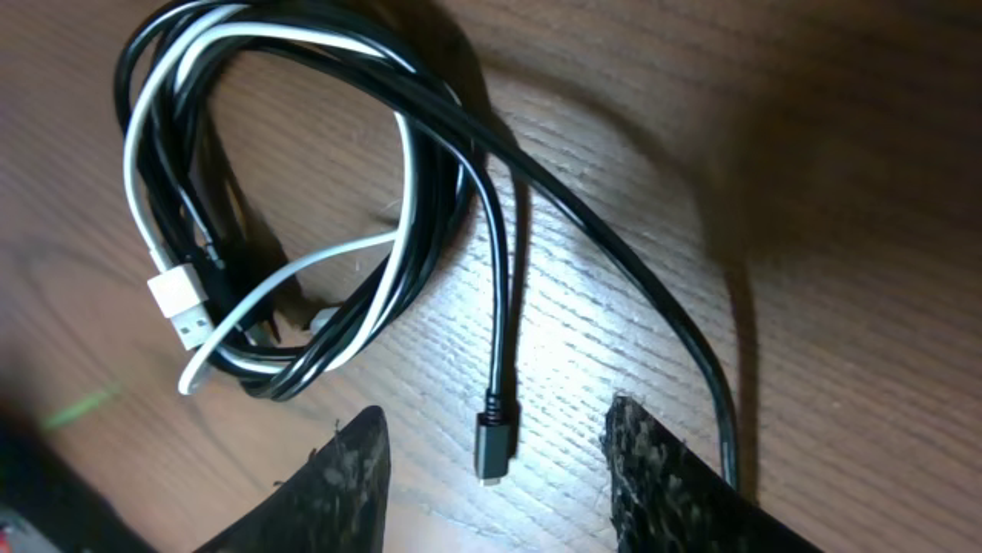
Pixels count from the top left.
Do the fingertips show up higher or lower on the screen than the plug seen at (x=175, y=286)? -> lower
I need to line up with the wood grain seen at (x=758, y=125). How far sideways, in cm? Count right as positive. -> +5.7
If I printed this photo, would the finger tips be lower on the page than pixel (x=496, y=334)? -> yes
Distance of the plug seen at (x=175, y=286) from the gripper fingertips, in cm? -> 11.9
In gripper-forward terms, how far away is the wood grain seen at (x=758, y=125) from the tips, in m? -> 0.035
